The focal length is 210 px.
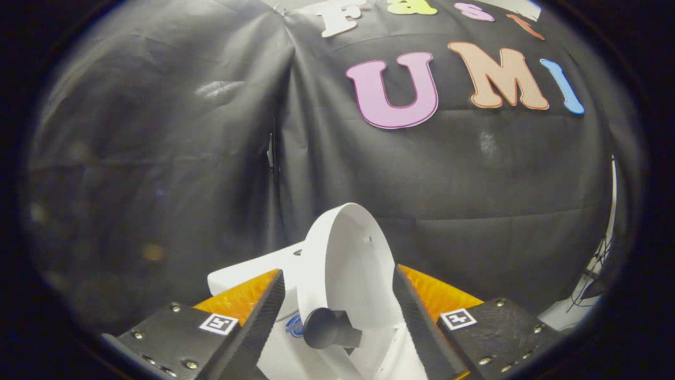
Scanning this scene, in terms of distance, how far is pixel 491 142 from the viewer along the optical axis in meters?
0.509

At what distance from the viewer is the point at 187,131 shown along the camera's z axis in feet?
1.439

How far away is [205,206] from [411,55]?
0.898 metres

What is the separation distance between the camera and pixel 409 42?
23.13 inches

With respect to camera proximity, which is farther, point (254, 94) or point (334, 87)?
point (334, 87)

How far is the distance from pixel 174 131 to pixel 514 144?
99.9 cm

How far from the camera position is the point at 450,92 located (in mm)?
549

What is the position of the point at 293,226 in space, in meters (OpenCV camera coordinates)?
(-0.150, 0.142, 0.687)

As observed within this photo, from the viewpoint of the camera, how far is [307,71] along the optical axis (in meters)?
0.745

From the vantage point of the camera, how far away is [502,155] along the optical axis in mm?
495

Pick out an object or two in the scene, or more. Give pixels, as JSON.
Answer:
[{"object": "white toilet", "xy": [245, 276]}, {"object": "black knob", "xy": [328, 328]}]

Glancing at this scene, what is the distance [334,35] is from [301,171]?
0.790 meters

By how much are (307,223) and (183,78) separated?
0.692 meters

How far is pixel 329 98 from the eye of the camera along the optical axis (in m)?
0.722

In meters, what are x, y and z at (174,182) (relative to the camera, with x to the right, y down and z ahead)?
(-0.416, -0.023, 0.412)

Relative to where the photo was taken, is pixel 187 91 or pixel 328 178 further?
pixel 328 178

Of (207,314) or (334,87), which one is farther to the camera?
(334,87)

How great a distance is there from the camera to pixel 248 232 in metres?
0.571
